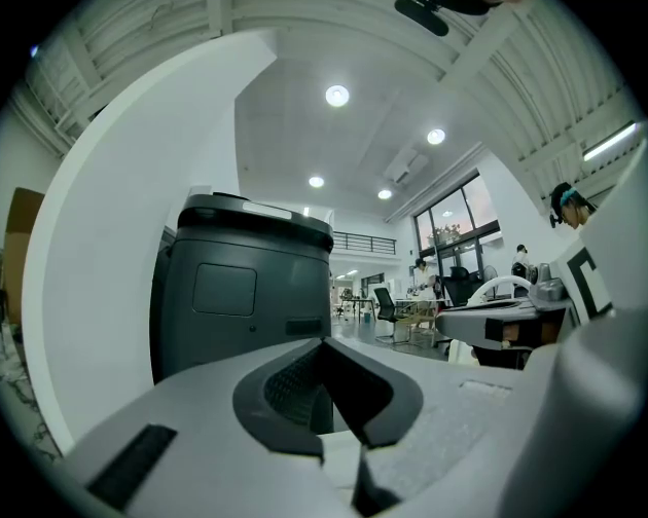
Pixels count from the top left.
<question>From where this photo was taken, how far away is the surface at column 221, row 301? Reply in plain English.</question>
<answer>It's roughly 0.33 m from the lens.</answer>
<question>What is the depth separation between the surface at column 379, row 124 and the surface at column 293, row 161, the farther of the two? Reply in plain English.</question>
<answer>1.41 m more distance.</answer>
<question>Tell me the distance from the camera to the surface at column 366, row 148. Reply in plain English.</question>
<answer>I'd say 3.90 m.</answer>
<question>Calculate the distance from the surface at column 221, row 301 to the surface at column 314, row 249. Reply in plain English.</question>
<answer>About 0.31 m.</answer>
<question>Any idea how far the surface at column 205, row 147 is from the surface at column 366, row 148? Reply in plain English.</question>
<answer>Around 4.13 m.</answer>
<question>The surface at column 243, row 290 vs the surface at column 205, row 147: is the first one nearer the camera? Return a boolean.</question>
<answer>True</answer>
<question>Please estimate how far the surface at column 293, row 161 lies from the surface at column 379, row 124. Reply in plain English.</question>
<answer>~2.79 m</answer>
